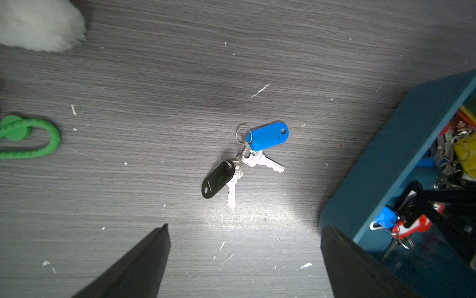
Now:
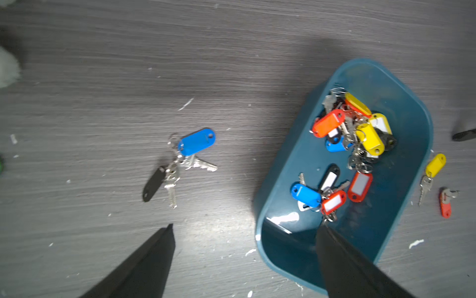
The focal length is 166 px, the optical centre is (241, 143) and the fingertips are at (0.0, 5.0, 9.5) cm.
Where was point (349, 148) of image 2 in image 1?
[440, 165]
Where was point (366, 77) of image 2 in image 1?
out of view
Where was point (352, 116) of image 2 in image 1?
[453, 127]
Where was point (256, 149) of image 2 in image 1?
[331, 153]
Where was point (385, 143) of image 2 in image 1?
out of view
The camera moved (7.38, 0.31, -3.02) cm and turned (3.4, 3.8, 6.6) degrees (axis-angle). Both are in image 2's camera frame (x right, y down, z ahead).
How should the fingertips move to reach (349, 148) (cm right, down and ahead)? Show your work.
Match in image 1: (440, 165)
Lens distortion: small
Without the rotation = (440, 165) rotated by (-3.4, -3.8, -6.6) degrees = (418, 152)
Disparity in x = 418 - 349 = 69 px
Pixels from centre = 418 - 241 = 177 px
Depth = (focal length · move right - pixels from centre · move ahead) / disparity = (166 · 7.38 - 177 · (-3.02)) / 69 = (1225.08 - (-534.54)) / 69 = 1759.62 / 69 = 25.5 cm
Right of the camera ≈ 16.5 cm
Down from the camera ≈ 0.6 cm
From the fingertips = (right, down, depth) - fingertips = (16.5, 0.6, 25.5) - (0.0, 5.0, 9.5) = (16.5, -4.4, 16.0) cm
Would closing now pinch that exact spot? no
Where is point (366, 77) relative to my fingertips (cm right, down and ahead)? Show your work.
Match in image 1: out of view, so can't triangulate
Depth ≈ 20.6 cm
Right of the camera ≈ 15.5 cm
Down from the camera ≈ -7.7 cm
From the fingertips = (right, down, depth) - fingertips = (15.5, -7.7, 20.6) - (0.0, 5.0, 9.5) = (15.5, -12.7, 11.1) cm
Would closing now pinch that exact spot? no
